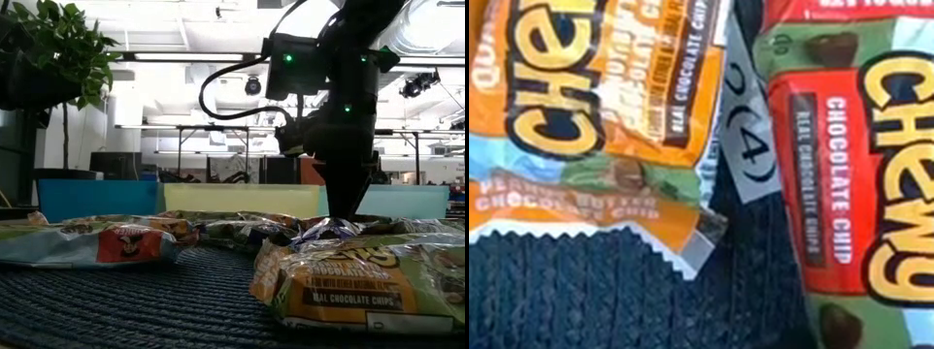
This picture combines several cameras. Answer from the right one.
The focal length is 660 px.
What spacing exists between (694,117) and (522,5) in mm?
26

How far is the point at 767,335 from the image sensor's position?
0.111 metres

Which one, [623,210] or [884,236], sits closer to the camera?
[884,236]

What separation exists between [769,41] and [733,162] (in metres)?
0.030

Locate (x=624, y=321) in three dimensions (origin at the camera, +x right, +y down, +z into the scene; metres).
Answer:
(-0.013, 0.026, 0.117)

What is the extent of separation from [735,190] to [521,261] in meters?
0.040

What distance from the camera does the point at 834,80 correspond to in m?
0.078

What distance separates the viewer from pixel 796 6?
80mm

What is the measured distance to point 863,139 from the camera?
0.078m

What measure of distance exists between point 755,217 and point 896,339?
0.119 ft

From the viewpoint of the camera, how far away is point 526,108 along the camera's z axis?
96 millimetres

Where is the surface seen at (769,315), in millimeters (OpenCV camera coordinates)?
(12, 24, 111)

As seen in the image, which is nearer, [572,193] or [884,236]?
[884,236]

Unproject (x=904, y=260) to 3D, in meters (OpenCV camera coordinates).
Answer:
(0.025, 0.011, 0.078)

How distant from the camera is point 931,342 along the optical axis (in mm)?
79

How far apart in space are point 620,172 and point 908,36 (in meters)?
0.045

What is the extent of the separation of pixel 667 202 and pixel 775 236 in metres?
0.019

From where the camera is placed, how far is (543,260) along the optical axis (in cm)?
11.9

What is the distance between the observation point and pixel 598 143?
0.315 feet

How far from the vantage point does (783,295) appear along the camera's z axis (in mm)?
110
